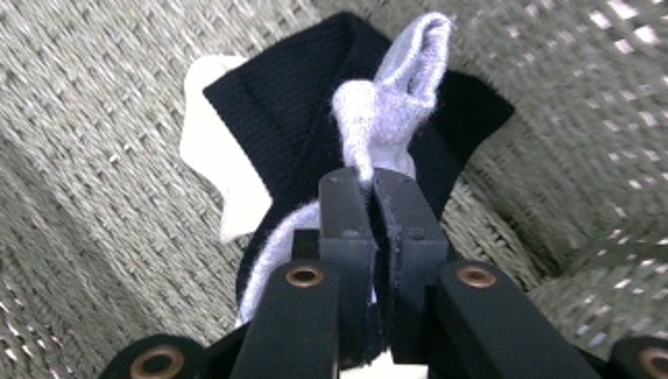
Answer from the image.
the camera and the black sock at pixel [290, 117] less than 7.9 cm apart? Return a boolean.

false

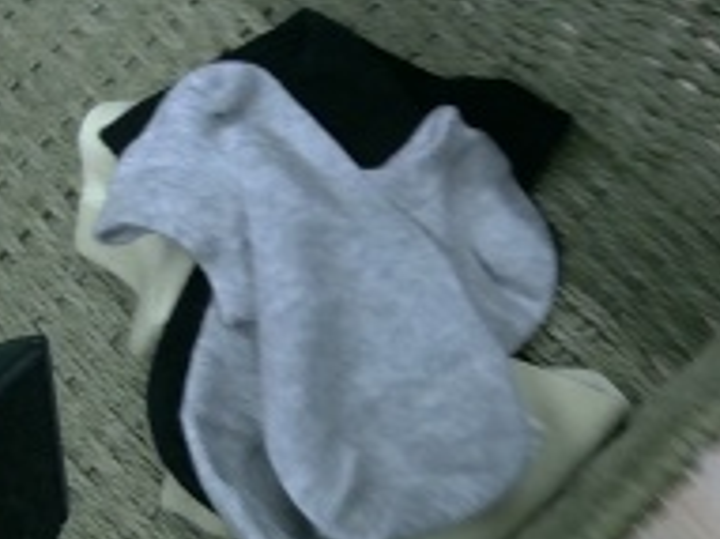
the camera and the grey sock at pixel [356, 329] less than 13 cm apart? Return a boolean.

false

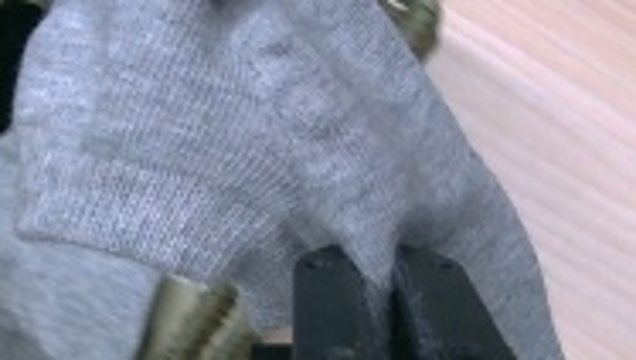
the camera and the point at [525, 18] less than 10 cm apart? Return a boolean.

false

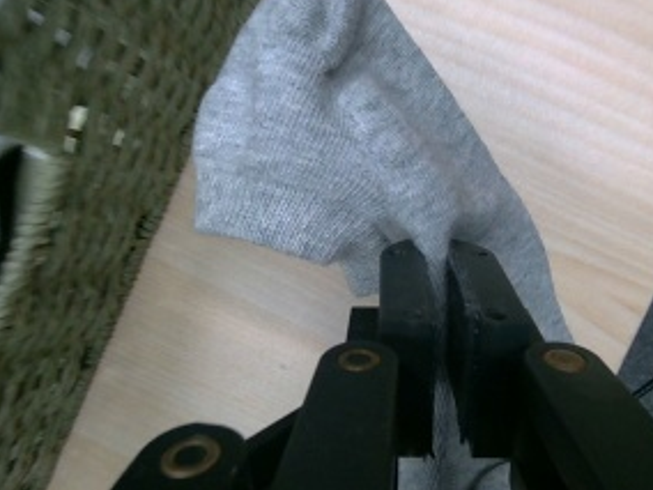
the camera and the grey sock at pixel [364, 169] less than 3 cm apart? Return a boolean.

false

